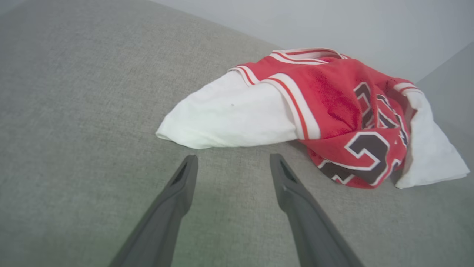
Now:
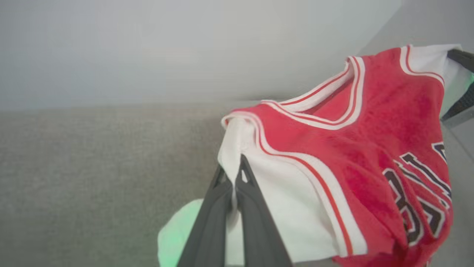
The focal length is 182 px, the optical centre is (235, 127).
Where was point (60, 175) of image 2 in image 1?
[222, 50]
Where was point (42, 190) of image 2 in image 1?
[214, 52]
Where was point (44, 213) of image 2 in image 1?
[216, 59]
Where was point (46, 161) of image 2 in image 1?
[215, 43]
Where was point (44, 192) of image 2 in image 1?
[215, 53]
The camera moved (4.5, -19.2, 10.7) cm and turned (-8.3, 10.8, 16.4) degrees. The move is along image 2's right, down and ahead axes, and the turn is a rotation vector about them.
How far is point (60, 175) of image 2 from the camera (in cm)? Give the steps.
In image 1: (222, 50)
Lens distortion: too large to triangulate
Estimated depth ~ 15.8 cm
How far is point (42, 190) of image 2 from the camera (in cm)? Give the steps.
In image 1: (214, 52)
Lens distortion: too large to triangulate
Estimated depth ~ 14.8 cm
